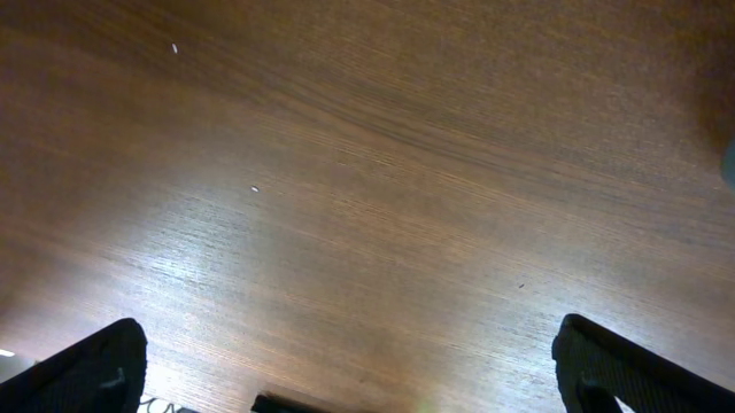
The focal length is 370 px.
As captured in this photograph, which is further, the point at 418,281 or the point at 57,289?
the point at 57,289

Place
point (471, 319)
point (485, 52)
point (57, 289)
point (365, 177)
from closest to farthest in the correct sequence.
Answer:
point (485, 52), point (365, 177), point (471, 319), point (57, 289)

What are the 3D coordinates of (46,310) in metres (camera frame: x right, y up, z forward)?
(-0.368, -0.117, 0.420)

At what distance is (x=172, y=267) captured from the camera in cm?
37.6

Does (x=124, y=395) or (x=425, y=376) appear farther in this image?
(x=425, y=376)

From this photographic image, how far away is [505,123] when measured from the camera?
288 millimetres

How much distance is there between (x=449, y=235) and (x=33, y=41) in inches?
15.34

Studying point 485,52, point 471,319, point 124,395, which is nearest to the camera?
point 124,395

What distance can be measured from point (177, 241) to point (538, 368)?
1.236 feet

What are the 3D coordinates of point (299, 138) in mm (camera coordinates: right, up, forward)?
(-59, 58, 312)

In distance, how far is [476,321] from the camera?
13.98 inches

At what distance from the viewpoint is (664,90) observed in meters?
0.266

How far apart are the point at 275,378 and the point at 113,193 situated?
25.4 centimetres

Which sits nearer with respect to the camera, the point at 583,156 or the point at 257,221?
the point at 583,156

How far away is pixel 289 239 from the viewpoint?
13.69 inches

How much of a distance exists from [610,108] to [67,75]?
0.444 metres

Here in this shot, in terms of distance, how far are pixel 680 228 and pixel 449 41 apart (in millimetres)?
241

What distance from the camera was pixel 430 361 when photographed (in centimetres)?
37.9

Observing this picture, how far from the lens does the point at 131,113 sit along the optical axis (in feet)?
1.060

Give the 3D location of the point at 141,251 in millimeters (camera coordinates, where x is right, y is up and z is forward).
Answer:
(-230, -45, 374)

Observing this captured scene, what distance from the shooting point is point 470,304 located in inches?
13.75

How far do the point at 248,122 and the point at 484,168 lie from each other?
0.652 feet

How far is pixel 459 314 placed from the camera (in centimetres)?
35.4
